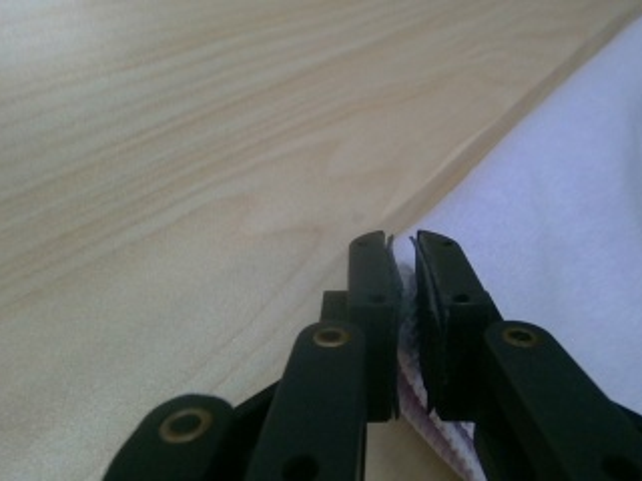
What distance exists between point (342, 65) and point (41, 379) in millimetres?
142

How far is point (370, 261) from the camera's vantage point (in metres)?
0.090

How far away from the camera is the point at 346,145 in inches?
5.98

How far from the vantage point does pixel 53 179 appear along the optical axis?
0.390 ft

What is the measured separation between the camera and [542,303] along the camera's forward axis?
0.414 ft

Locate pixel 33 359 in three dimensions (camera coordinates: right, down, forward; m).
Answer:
(-0.061, 0.026, 0.098)

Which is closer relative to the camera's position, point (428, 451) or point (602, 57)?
point (428, 451)

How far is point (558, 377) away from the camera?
0.058 meters

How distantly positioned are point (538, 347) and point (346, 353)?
0.030 meters

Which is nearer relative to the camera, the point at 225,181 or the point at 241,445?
the point at 241,445

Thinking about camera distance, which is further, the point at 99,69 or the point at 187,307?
the point at 99,69

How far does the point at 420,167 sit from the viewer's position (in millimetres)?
157

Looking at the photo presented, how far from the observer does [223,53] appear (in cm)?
15.8

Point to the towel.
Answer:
(634, 201)

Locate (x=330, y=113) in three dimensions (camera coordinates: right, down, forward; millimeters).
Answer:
(4, -46, 157)

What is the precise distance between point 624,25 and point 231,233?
308mm

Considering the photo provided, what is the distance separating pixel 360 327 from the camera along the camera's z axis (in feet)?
0.252

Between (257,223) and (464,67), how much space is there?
132 mm
